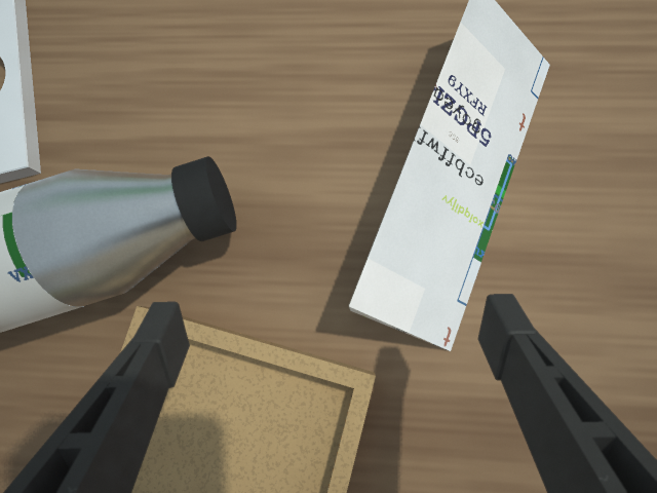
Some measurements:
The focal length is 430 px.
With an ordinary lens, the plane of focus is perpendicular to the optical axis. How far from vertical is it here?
Approximately 78 degrees.

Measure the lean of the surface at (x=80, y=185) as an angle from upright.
Approximately 56 degrees.

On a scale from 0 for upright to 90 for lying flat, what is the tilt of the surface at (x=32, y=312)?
Approximately 13 degrees.

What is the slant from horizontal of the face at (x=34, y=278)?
Approximately 41 degrees.

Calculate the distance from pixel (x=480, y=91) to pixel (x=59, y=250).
Approximately 0.165 m.

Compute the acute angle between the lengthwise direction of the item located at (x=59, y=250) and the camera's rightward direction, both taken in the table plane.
Approximately 17 degrees.

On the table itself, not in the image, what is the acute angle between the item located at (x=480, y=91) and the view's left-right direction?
Approximately 68 degrees.

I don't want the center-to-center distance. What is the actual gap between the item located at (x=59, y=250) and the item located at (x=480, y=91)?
Approximately 0.052 m.

